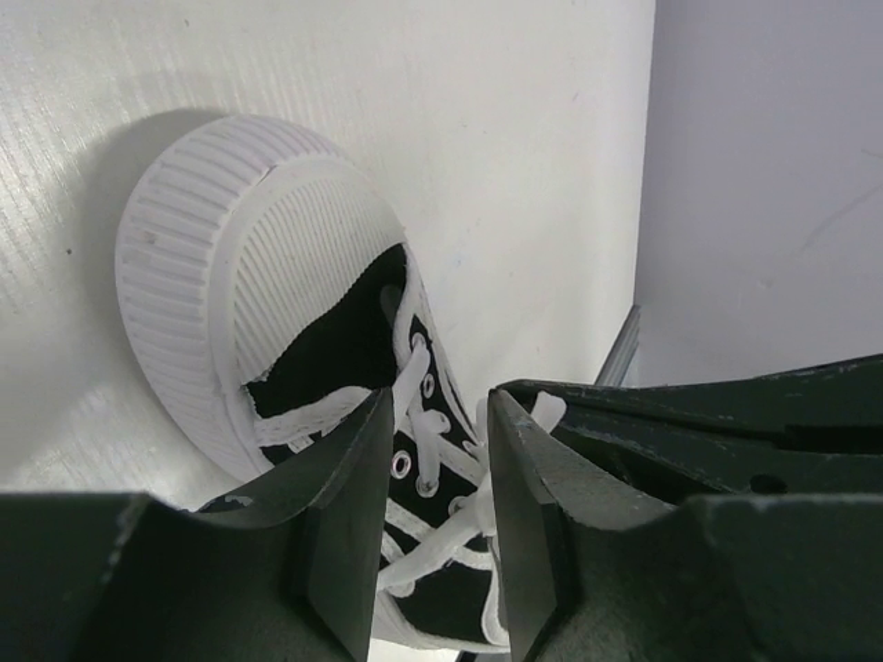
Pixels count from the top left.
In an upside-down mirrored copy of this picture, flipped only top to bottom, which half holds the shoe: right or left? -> left
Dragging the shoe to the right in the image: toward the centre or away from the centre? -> toward the centre
